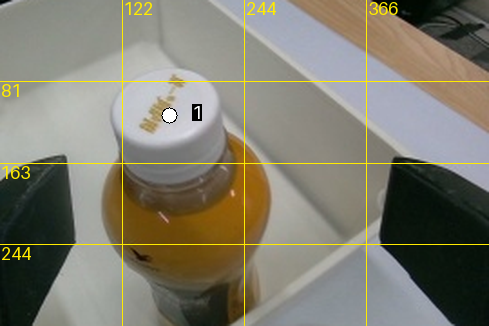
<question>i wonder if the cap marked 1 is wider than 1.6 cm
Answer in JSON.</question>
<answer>{"result": true}</answer>
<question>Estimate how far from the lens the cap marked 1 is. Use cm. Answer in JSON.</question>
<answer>{"result_cm": 10.1}</answer>
